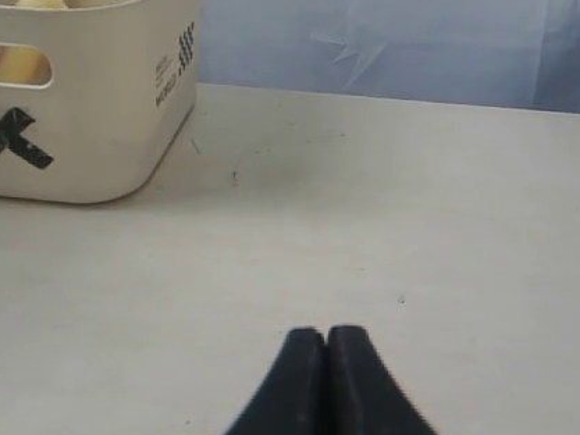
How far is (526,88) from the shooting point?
778mm

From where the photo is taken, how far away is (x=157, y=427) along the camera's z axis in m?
0.335

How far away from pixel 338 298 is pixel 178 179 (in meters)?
0.177

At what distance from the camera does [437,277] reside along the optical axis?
0.438 m

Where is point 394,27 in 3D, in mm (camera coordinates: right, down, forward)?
(117, -215, 760)

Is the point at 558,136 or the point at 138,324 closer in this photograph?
the point at 138,324

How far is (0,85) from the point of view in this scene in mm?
435

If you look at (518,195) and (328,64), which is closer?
(518,195)

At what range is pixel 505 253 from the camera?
0.463 metres

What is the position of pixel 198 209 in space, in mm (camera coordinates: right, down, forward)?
(-66, -6, 495)

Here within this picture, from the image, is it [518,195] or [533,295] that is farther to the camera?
[518,195]

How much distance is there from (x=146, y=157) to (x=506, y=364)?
0.284 metres

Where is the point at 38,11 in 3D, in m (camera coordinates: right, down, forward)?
(-0.144, -0.118, 0.399)

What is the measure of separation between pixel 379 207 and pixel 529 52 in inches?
14.47

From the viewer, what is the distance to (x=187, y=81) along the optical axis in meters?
0.594

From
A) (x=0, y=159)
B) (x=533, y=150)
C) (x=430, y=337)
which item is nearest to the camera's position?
(x=430, y=337)

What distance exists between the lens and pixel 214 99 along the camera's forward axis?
65.5cm

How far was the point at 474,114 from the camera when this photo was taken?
0.651 metres

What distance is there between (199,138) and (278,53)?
25.3 cm

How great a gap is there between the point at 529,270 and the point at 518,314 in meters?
0.049

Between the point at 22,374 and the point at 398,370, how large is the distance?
0.193m

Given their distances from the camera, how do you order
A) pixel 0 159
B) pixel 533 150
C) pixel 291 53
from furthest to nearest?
pixel 291 53
pixel 533 150
pixel 0 159

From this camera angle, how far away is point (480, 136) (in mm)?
612
